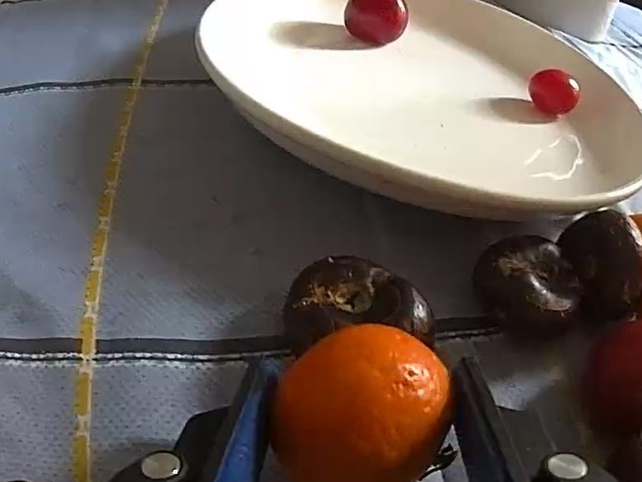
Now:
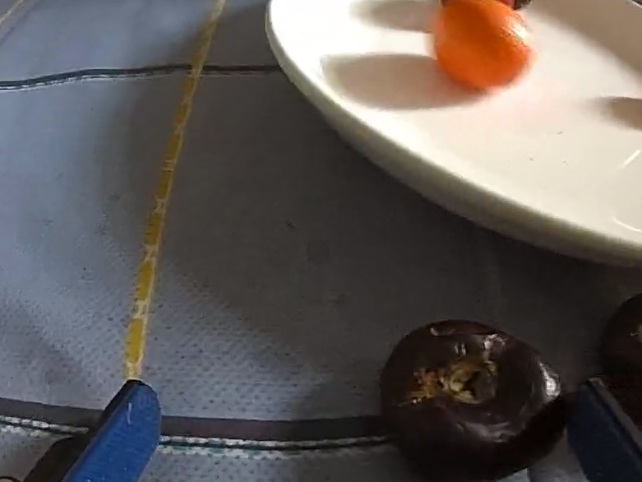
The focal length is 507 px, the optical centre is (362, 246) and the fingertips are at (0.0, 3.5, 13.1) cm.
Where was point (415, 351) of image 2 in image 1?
[312, 273]
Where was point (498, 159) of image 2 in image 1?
[388, 142]
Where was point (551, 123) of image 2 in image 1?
[438, 118]
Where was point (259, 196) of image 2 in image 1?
[192, 179]
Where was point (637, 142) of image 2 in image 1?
[514, 129]
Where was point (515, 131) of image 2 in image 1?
[406, 124]
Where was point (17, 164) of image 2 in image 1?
out of view
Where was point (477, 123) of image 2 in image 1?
[373, 118]
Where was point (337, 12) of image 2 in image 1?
[256, 34]
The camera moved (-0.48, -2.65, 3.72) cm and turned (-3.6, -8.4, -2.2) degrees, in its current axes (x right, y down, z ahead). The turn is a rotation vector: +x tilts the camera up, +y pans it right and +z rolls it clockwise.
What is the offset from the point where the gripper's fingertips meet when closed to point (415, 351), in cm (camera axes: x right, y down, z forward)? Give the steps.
In image 1: (312, 273)
Lens distortion: small
With the camera's turn undone = (312, 273) rotated by (3.6, 8.4, 2.2) degrees = (386, 241)
Parallax in y = 241 - 351 = -110 px
Pixels from centre = 241 - 246 = -5 px
Depth = (focal length × move down - pixels from centre × move ahead) / parallax = (507 × (-2.65) - (-5) × 3.72) / (-110) = (-1343.55 - (-18.6)) / (-110) = -1324.95 / (-110) = 12.0 cm
Right of the camera = (x - centre x) × depth / focal length = (415 - 362) × 12.0 / 507 = 1.3 cm
Down from the camera = (y - centre y) × depth / focal length = (351 - 246) × 12.0 / 507 = 2.5 cm
Offset = (right, down, depth) - fingertips = (1.3, 2.5, 12.0) - (0.0, 3.5, 13.1) = (1.3, -1.0, -1.1) cm
Between the fingers? maybe
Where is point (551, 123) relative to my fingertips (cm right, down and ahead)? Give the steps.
In image 1: (438, 118)
Lens distortion: too large to triangulate
Depth ≈ 20.8 cm
Right of the camera ≈ 8.3 cm
Down from the camera ≈ -5.4 cm
Offset = (right, down, depth) - fingertips = (8.3, -5.4, 20.8) - (0.0, 3.5, 13.1) = (8.3, -8.9, 7.7) cm
Between the fingers? no
